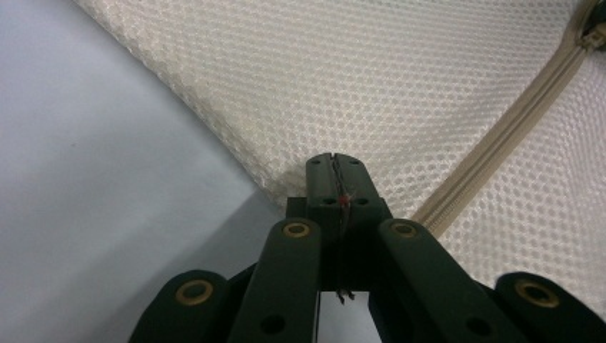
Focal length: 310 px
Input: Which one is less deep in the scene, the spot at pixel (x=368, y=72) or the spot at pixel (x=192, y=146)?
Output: The spot at pixel (x=192, y=146).
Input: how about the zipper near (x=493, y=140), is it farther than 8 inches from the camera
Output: No.
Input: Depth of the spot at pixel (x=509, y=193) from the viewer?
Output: 4.7 inches.
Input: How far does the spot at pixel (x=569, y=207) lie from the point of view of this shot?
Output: 4.9 inches.
